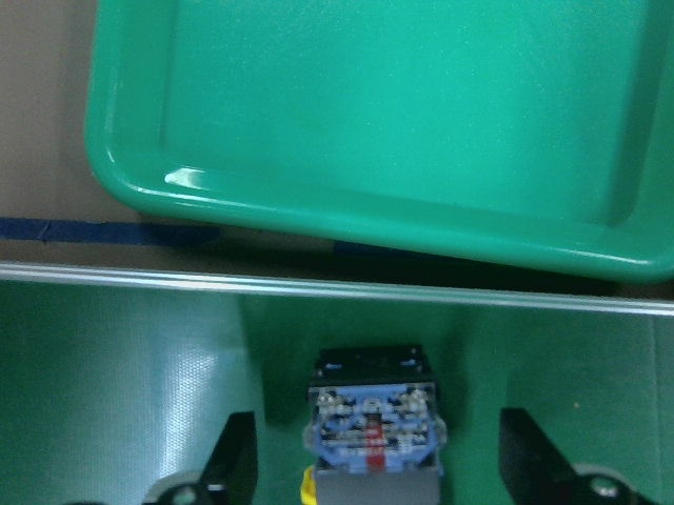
[INFO] point (x=380, y=280) depth: 22.0 cm
[INFO] point (x=134, y=356) z distance from camera: 15.7 cm
[INFO] camera range to point (x=214, y=331): 15.6 cm
[INFO] true distance point (x=134, y=356) to point (x=270, y=346): 4.4 cm
[INFO] dist point (x=380, y=280) to point (x=178, y=69): 12.8 cm
[INFO] straight-line distance point (x=214, y=331) to point (x=508, y=227): 12.4 cm
[INFO] point (x=64, y=326) depth: 15.7 cm
[INFO] camera depth of point (x=508, y=227): 20.2 cm
